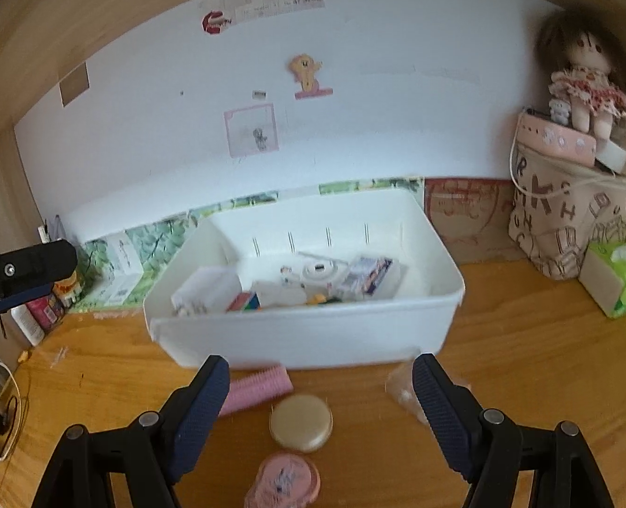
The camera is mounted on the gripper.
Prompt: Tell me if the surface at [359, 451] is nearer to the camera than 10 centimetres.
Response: No

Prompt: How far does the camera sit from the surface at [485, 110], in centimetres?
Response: About 33.1 centimetres

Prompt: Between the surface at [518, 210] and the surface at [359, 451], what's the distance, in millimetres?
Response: About 410 millimetres

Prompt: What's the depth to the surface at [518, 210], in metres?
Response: About 0.370 metres

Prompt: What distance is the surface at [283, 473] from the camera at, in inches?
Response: About 6.6 inches

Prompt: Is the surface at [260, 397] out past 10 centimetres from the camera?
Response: Yes

